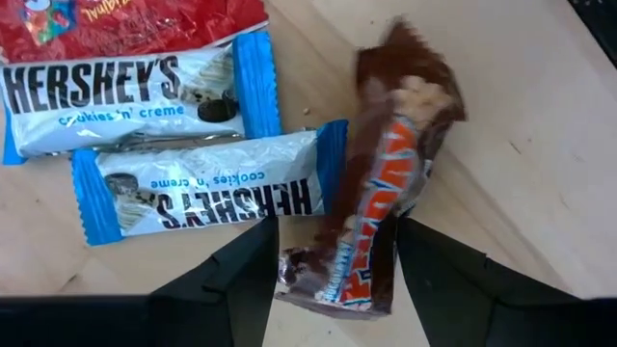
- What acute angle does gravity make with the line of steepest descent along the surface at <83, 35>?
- 86°
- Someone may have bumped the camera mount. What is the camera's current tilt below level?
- 81°
